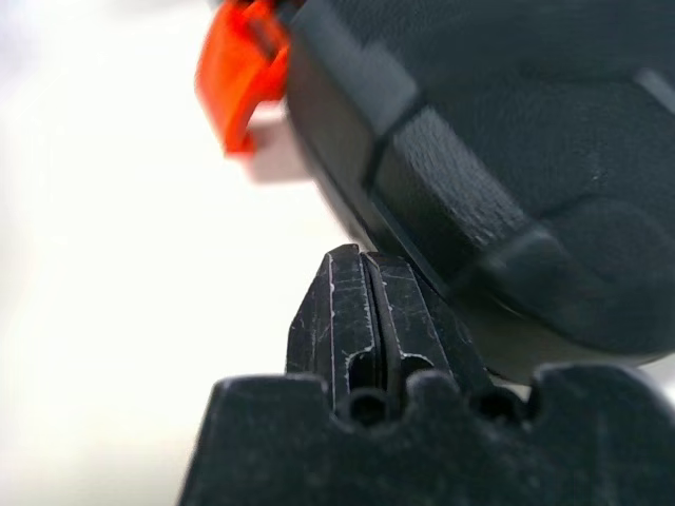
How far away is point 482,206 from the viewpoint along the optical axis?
0.241 ft

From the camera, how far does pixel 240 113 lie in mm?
118

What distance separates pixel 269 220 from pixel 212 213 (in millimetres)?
19

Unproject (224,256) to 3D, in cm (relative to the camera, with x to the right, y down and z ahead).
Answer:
(-3.3, 0.2, 12.8)

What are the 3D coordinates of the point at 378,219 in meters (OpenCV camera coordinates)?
(0.011, -0.007, 0.097)

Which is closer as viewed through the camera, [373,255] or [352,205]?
[373,255]

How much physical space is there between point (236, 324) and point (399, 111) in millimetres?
75

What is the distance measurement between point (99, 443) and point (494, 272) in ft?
0.361

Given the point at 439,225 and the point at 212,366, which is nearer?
the point at 439,225

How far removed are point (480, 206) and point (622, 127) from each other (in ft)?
0.111

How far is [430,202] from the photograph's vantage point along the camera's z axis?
0.076 metres

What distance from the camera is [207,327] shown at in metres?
0.121

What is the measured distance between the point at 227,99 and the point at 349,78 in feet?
0.153

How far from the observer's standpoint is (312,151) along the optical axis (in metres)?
0.127

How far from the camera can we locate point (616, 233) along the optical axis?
7.6cm

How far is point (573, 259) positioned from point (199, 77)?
0.114 metres

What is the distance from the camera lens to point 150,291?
0.414 ft

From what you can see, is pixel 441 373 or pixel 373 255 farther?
pixel 373 255

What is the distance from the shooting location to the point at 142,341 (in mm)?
121

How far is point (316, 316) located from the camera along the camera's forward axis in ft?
0.231

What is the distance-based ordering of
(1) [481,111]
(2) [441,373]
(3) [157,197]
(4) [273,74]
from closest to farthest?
(2) [441,373] → (1) [481,111] → (4) [273,74] → (3) [157,197]

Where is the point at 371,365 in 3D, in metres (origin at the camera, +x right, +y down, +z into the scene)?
(0.006, 0.017, 0.062)

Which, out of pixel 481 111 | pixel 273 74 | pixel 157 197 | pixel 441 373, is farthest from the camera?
pixel 157 197
